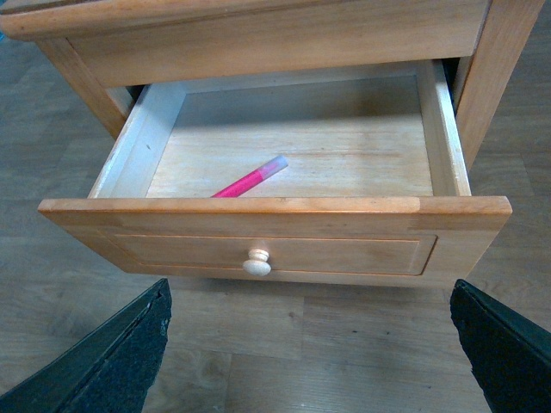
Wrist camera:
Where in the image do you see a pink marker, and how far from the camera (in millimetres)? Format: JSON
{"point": [250, 179], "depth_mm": 392}
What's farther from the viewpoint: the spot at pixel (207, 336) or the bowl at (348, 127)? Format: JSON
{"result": null}
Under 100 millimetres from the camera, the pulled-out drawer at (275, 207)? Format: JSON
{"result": false}
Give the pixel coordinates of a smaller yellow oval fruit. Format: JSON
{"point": null}
